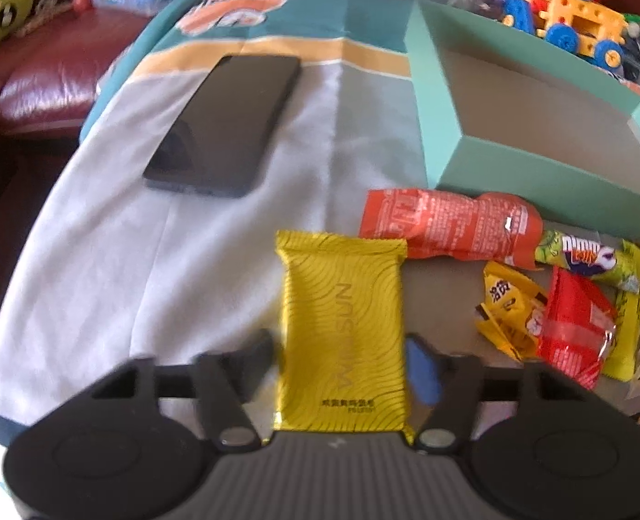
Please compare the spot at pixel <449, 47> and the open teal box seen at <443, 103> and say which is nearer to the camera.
Pretty sure it's the open teal box seen at <443, 103>.
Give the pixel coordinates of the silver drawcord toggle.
I don't see the silver drawcord toggle anywhere in the frame.
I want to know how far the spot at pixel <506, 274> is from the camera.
The camera is 6.8 in from the spot at pixel <506, 274>.
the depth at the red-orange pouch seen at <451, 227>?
Looks like 7.5 in.
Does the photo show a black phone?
Yes.
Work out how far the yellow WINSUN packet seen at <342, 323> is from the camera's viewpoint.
The yellow WINSUN packet seen at <342, 323> sits about 6.0 in away.
